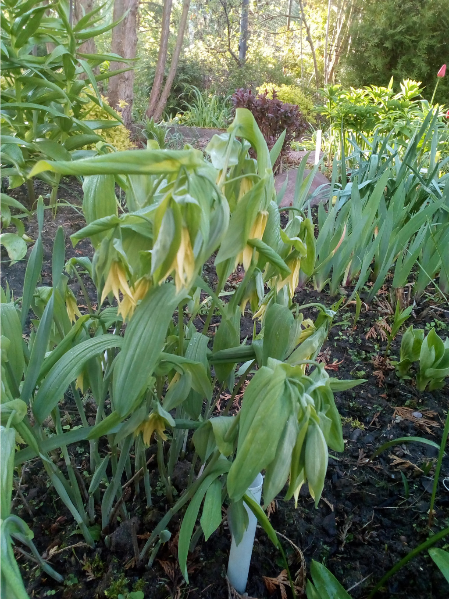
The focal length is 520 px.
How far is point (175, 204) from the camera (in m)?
0.369
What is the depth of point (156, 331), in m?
0.414
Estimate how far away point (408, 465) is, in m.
0.785
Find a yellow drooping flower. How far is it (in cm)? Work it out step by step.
Location: (183, 263)
Edge pixels: (177, 292), (187, 227)
Size in pixels = sqrt((187 - 177)^2 + (292 - 227)^2) = 66 px
Actual size ≈ 4.8 cm
Depth = focal length * actual size / size in pixels = 520 * 4.8 / 66 = 37.8 cm
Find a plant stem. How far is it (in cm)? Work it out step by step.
Location: (178, 504)
Edge pixels: (140, 559), (219, 451)
Size in pixels = sqrt((219 - 140)^2 + (559 - 451)^2) = 134 px
Actual size ≈ 14.4 cm
Depth = focal length * actual size / size in pixels = 520 * 14.4 / 134 = 55.9 cm
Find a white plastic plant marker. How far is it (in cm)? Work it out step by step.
Location: (245, 543)
Edge pixels: (236, 590), (260, 474)
Size in pixels = sqrt((260 - 236)^2 + (590 - 474)^2) = 118 px
Actual size ≈ 13.1 cm
Depth = focal length * actual size / size in pixels = 520 * 13.1 / 118 = 57.7 cm
